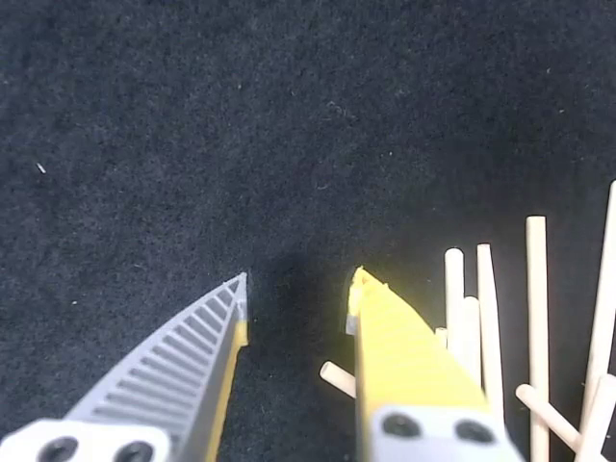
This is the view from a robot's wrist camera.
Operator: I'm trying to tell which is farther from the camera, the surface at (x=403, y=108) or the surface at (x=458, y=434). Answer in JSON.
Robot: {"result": "surface at (x=403, y=108)"}
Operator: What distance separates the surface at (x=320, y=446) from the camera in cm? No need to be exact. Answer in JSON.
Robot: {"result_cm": 15}
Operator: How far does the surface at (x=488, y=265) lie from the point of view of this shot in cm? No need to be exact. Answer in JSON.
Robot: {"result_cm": 15}
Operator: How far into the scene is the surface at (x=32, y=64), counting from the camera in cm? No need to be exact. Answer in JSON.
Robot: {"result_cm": 14}
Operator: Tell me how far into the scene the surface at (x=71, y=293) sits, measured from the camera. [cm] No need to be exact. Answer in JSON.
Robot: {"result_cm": 14}
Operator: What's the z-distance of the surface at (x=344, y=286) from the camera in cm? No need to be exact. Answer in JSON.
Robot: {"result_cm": 15}
